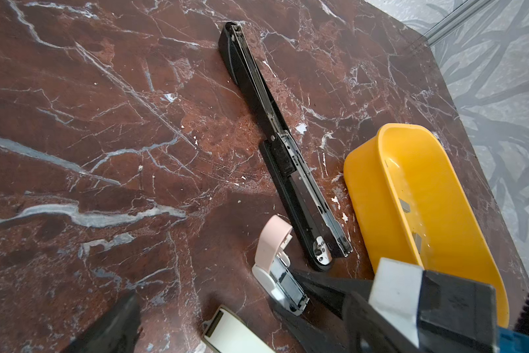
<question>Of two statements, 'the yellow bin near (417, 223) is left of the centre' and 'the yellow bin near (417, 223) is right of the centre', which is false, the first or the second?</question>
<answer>The first</answer>
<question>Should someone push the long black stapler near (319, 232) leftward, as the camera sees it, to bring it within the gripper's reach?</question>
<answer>Yes</answer>
